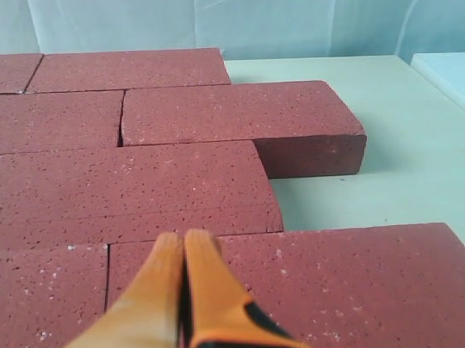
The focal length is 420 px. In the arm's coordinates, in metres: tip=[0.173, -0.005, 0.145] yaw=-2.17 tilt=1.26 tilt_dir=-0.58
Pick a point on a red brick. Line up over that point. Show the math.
Red brick: at (84, 71)
Going straight down, the gripper lands: below the picture
Gap right in the picture ≈ -0.129 m
Gap up in the picture ≈ 0.399 m
Picture right, in the arm's axes = (cos(yaw), sin(yaw)) = (cos(-2.17), sin(-2.17)) = (-0.564, -0.826)
Picture up, in the arm's axes = (-sin(yaw), cos(yaw)) = (0.826, -0.564)
Move = gap right × picture right + gap up × picture up = -0.129 × (-0.564, -0.826) + 0.399 × (0.826, -0.564) = (0.402, -0.118) m
Target = tip + move = (0.173, -0.005) + (0.402, -0.118) = (0.575, -0.123) m
Distance to move = √(0.402² + (-0.118)²) = 0.419 m
Lined up before the move (within 0.02 m)? 0.419 ≥ 0.02, so no
